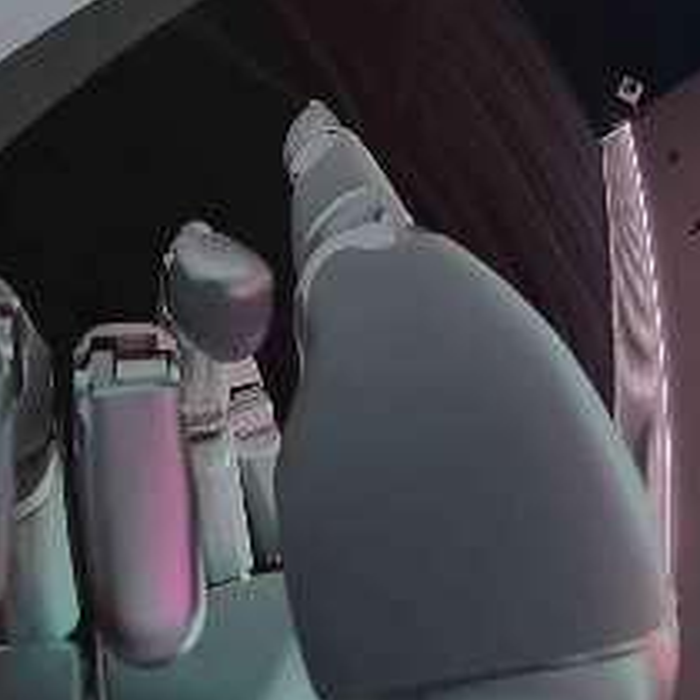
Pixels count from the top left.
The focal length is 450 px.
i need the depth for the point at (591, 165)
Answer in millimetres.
The camera is 2277 millimetres from the point at (591, 165).

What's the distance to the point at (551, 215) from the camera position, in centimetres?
Around 172.5 centimetres.

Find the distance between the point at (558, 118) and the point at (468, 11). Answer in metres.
0.718 metres

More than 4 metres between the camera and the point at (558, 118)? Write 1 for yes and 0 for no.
0

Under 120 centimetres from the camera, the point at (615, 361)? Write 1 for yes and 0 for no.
0

